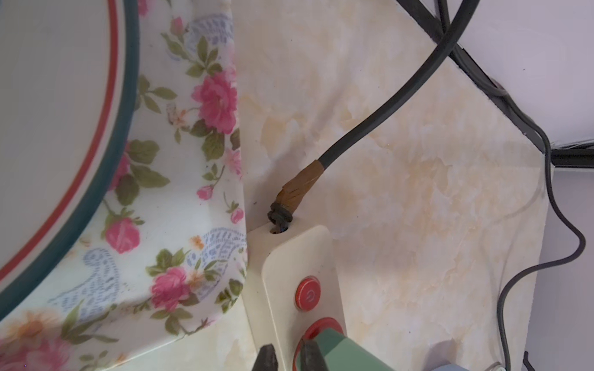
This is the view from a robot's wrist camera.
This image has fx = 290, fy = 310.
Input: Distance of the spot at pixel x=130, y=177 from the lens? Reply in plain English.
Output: The range from the camera to the spot at pixel x=130, y=177 is 11.7 centimeters.
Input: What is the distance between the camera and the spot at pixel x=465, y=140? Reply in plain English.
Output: From where the picture was taken, the spot at pixel x=465, y=140 is about 32.1 centimeters away.
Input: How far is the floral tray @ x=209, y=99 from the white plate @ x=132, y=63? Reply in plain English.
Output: The floral tray @ x=209, y=99 and the white plate @ x=132, y=63 sit about 3.9 centimeters from each other.
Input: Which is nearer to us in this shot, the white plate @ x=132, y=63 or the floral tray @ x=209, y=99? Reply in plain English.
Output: Of the two, the white plate @ x=132, y=63 and the floral tray @ x=209, y=99, the one nearest the camera is the white plate.
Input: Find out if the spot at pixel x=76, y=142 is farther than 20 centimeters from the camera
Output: Nope
